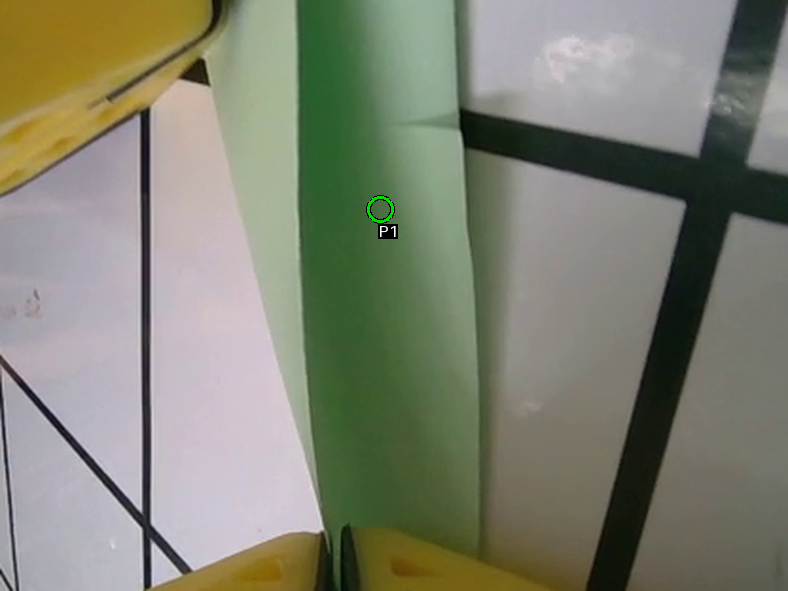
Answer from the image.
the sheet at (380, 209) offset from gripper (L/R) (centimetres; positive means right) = +0.5
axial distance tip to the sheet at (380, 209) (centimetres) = 1.3
